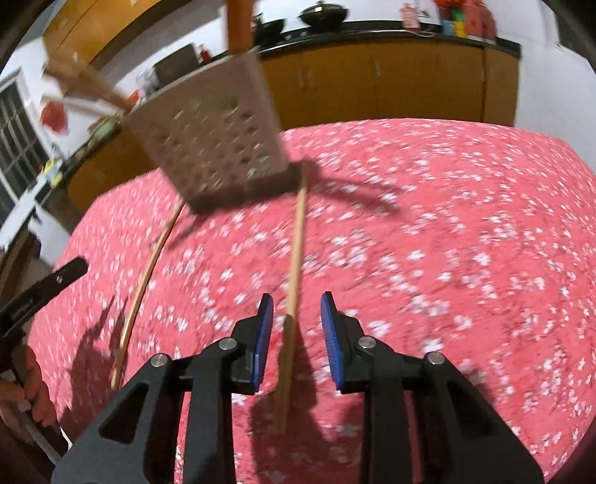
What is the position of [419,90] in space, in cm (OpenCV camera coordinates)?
(71.6, -88.8, 99.3)

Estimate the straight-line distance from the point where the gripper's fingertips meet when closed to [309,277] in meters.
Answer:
0.03

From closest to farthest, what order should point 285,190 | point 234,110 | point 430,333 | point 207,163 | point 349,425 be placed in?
1. point 349,425
2. point 430,333
3. point 234,110
4. point 207,163
5. point 285,190

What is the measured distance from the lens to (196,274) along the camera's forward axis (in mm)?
190

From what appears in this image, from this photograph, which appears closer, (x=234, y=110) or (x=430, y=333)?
(x=430, y=333)

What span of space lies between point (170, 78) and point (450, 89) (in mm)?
2057

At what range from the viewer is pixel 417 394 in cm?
6.2

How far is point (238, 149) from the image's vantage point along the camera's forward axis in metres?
0.20

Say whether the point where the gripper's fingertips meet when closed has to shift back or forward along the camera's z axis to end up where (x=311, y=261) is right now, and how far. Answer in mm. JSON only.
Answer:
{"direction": "forward", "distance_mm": 40}

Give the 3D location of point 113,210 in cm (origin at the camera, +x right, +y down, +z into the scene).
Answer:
(-37.4, -6.3, 35.3)

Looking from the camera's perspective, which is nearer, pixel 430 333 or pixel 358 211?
pixel 430 333

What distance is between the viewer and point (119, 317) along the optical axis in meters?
0.18

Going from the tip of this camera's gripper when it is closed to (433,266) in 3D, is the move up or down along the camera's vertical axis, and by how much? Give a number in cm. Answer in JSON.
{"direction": "up", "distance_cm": 1.9}

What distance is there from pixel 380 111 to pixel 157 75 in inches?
70.45

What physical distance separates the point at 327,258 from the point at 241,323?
0.09 meters

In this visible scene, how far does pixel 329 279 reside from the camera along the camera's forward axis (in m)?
0.16

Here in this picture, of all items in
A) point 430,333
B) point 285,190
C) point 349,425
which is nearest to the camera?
point 349,425

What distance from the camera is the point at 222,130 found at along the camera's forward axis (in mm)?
176

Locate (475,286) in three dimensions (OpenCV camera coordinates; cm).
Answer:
(12.1, 3.1, 12.0)

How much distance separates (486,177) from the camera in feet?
0.59

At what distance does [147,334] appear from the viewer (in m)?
0.16

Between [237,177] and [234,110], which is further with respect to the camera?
[237,177]

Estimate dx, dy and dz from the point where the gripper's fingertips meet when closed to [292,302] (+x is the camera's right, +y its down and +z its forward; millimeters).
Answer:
(-4, 4, 20)

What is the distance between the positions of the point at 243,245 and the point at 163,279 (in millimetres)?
91

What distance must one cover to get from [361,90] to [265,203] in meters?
1.23

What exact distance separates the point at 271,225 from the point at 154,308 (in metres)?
0.14

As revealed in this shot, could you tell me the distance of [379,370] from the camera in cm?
6.4
